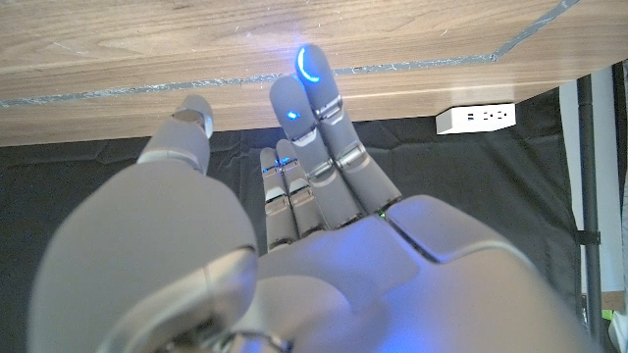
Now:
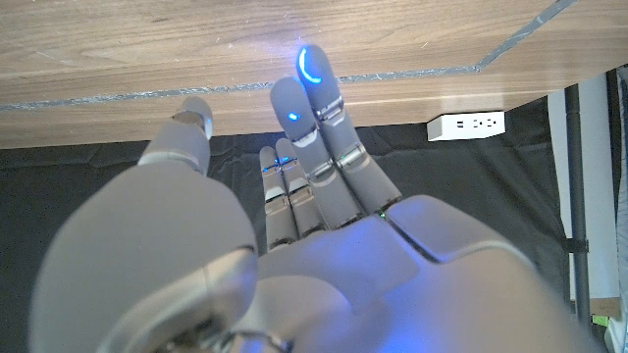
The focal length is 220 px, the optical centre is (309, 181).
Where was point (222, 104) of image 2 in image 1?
[233, 97]
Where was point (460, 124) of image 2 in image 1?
[471, 116]
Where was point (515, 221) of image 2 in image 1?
[525, 213]
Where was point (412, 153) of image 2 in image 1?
[420, 146]
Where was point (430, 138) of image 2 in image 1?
[439, 131]
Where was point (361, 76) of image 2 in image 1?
[376, 67]
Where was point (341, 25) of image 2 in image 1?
[363, 11]
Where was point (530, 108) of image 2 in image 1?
[541, 99]
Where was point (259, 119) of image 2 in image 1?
[268, 113]
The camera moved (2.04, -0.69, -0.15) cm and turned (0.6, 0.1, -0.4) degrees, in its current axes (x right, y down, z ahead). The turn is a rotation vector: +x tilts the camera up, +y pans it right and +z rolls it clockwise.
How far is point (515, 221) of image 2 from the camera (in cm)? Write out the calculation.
Match in image 1: (525, 213)
Lens distortion: small
Without the rotation = (525, 213) rotated by (-0.6, -0.1, 0.4) degrees = (524, 217)
Disparity in x = 524 - 515 = 9 px, too small to triangulate
Estimated depth ~ 50.5 cm
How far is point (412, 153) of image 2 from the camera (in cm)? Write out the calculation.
Match in image 1: (420, 146)
Lens distortion: small
Without the rotation = (420, 146) rotated by (-0.6, -0.1, 0.4) degrees = (420, 149)
Disparity in x = 420 - 412 = 8 px, too small to triangulate
Estimated depth ~ 55.7 cm
